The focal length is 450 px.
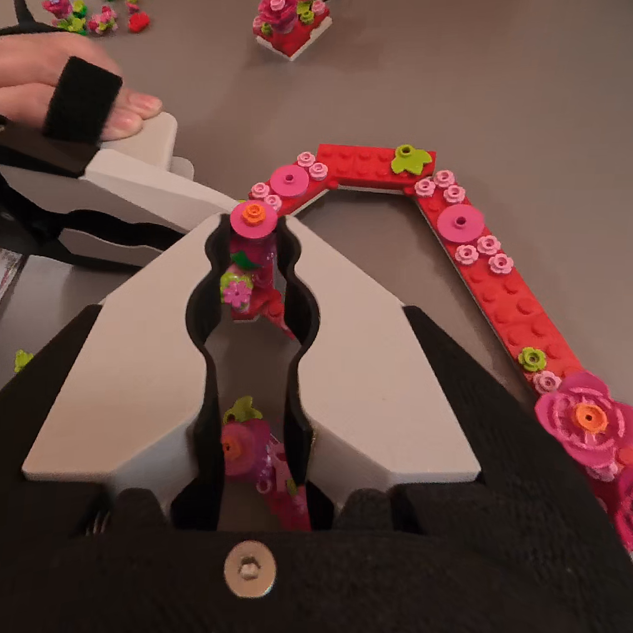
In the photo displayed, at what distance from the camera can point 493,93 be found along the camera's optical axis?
0.199 meters

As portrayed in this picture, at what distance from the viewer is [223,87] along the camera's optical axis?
243 millimetres

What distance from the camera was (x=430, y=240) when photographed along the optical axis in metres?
0.187

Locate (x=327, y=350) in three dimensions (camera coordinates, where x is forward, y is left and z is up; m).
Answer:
(0.087, -0.001, -0.005)

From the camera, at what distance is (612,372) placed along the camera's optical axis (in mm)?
160

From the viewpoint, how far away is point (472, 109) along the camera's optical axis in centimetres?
19.9

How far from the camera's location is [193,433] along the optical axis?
71mm

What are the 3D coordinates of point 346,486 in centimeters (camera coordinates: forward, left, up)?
(7.5, -0.4, -2.5)

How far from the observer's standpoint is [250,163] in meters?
0.221

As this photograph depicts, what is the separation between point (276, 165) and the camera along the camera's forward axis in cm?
21.6

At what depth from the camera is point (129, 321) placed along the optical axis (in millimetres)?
88

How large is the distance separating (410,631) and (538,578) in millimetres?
19

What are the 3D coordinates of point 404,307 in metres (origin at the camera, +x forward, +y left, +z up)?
(0.099, -0.017, 0.003)
